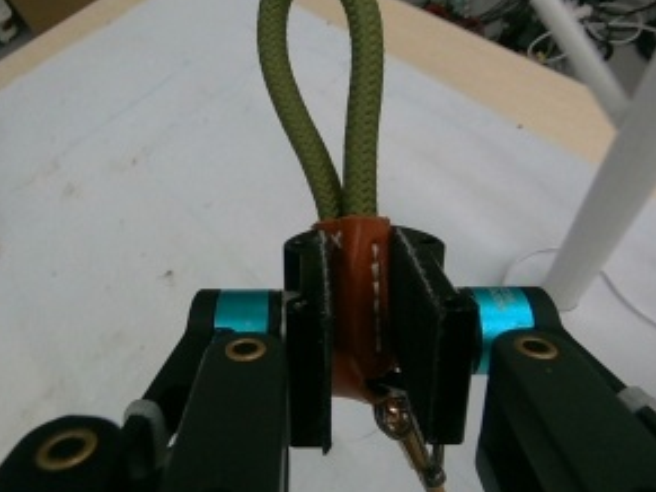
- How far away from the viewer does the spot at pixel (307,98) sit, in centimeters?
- 39.2 cm
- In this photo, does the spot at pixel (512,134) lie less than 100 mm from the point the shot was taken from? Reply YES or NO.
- NO
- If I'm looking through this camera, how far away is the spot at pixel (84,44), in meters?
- 0.483 m
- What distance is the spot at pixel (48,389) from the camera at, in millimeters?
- 291 mm
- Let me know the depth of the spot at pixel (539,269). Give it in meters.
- 0.279 m
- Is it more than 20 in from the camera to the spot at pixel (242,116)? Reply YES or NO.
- NO
